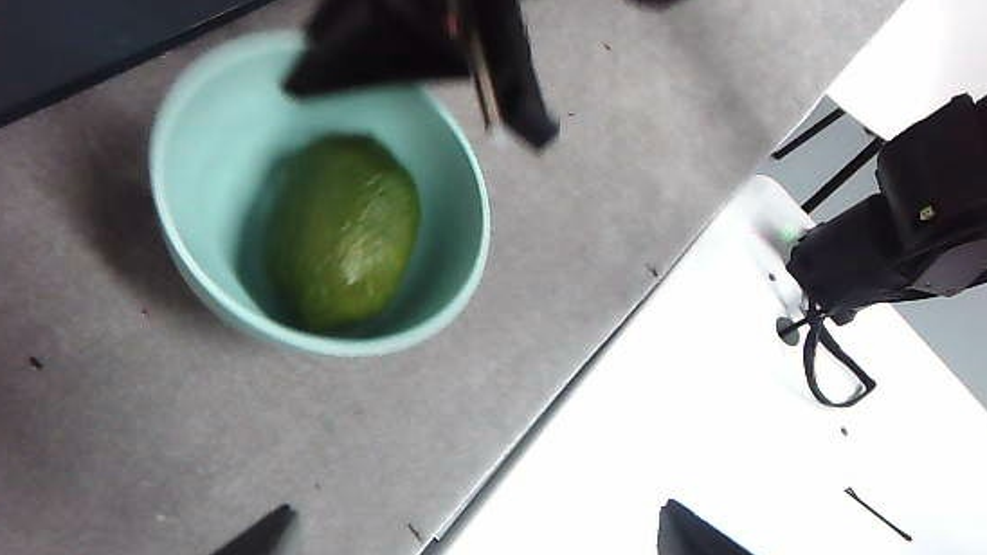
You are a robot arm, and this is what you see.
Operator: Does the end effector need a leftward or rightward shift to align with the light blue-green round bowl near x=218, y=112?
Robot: left
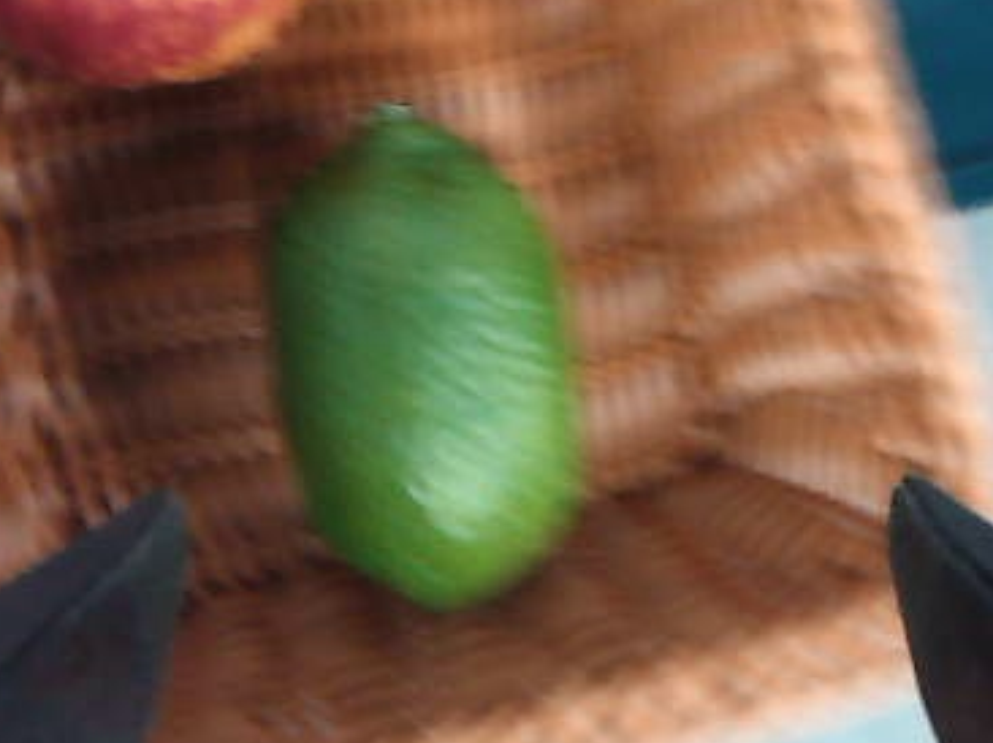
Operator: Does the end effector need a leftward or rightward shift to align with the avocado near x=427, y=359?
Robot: left
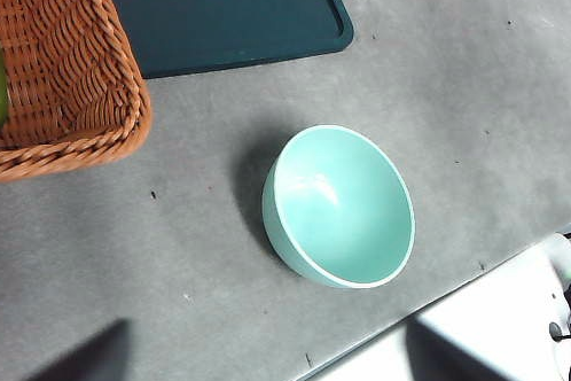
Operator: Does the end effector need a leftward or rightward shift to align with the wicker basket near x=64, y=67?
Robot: left
